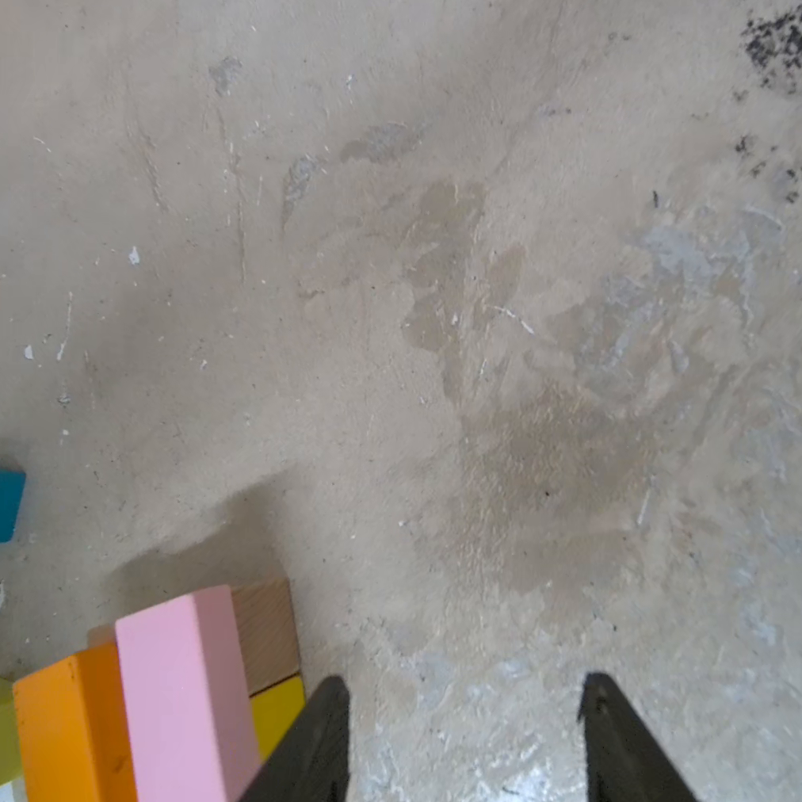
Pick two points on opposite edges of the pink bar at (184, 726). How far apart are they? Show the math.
True span ~ 3.2 cm
Edge pixels: (128, 734), (251, 717)
Apparent span = sqrt((251 - 128)**2 + (734 - 717)**2) = 124 px
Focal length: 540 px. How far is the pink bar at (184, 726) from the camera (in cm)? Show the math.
Depth = focal length * true span / apparent span = 540 * 3.2 / 124 = 13.9 cm
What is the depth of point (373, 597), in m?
0.178
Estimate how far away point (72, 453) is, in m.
0.234
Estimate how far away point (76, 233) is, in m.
0.254
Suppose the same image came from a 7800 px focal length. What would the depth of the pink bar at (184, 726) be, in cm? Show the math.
Depth = focal length * true span / apparent span = 7800 * 3.2 / 124 = 201.3 cm
